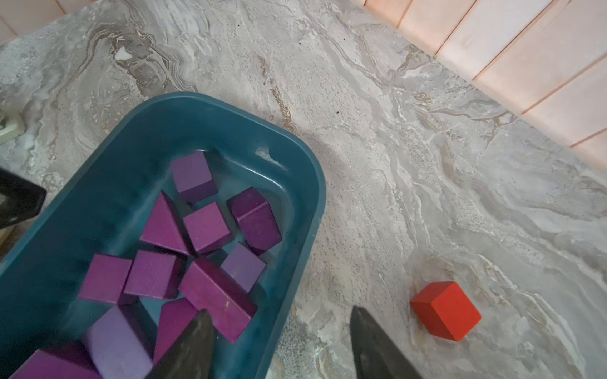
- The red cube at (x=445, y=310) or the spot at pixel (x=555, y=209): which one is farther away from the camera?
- The more distant is the spot at pixel (x=555, y=209).
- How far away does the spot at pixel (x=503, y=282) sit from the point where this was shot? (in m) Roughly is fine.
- Around 0.24 metres.
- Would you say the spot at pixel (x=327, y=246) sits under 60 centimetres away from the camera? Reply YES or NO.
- YES
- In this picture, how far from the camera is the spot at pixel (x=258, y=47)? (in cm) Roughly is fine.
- 31 centimetres from the camera.
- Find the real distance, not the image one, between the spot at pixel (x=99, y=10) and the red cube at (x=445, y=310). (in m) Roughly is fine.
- About 0.50 metres.
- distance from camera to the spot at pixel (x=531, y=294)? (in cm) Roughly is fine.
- Somewhere near 24 centimetres.
